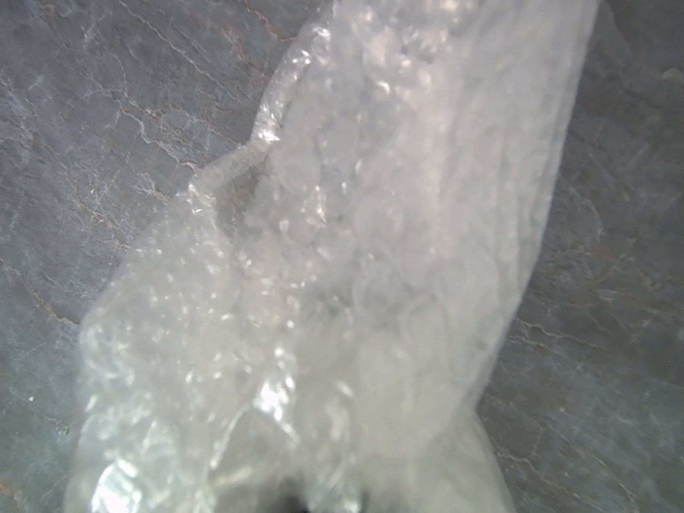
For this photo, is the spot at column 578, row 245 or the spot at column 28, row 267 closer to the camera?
spot at column 578, row 245

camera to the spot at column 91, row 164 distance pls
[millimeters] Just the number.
155

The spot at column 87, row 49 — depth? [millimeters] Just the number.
152

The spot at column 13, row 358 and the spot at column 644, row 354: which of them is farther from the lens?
spot at column 13, row 358

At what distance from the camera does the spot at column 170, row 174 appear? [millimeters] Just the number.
149

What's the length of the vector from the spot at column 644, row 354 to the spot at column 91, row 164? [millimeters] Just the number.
285

